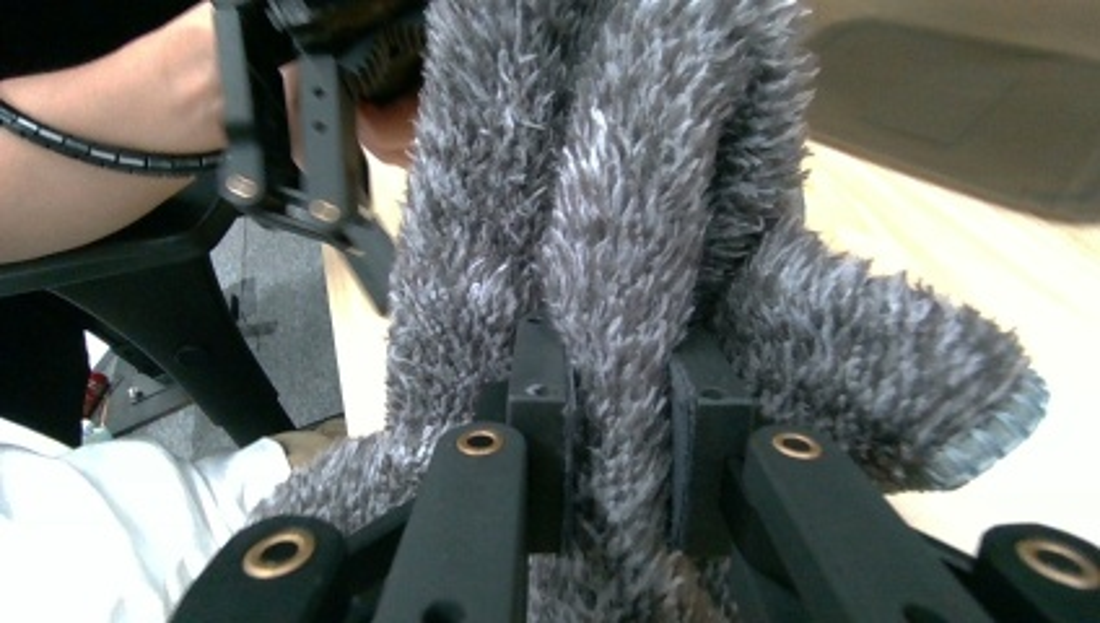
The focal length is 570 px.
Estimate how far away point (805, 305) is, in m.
0.087
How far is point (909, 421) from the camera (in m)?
0.081
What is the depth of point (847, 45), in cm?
35.5
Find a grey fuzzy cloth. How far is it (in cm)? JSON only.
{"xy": [605, 206], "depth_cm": 7.7}
